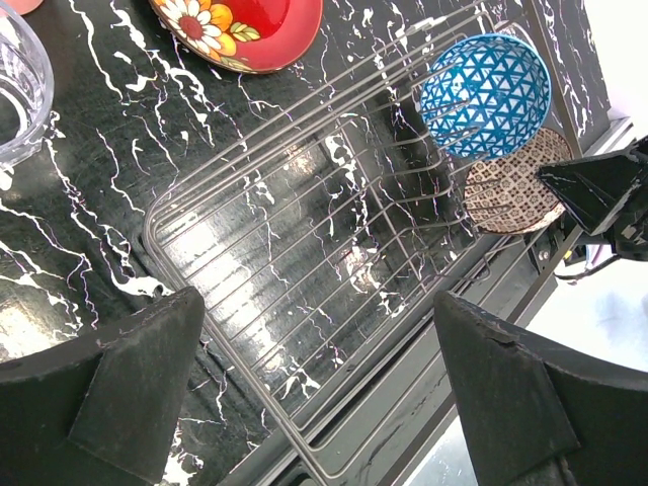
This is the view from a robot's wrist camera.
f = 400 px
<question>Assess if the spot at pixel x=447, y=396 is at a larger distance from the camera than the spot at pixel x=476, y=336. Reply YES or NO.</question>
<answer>YES</answer>
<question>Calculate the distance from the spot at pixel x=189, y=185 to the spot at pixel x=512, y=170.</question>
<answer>33.6 cm</answer>
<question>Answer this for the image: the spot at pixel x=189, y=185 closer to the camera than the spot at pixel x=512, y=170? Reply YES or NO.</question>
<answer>YES</answer>
